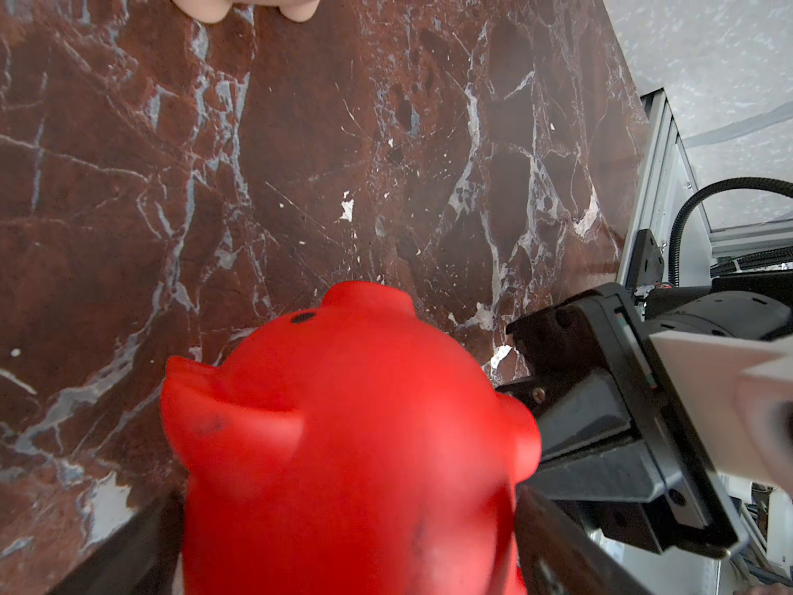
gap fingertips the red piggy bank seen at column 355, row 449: 3.2 centimeters
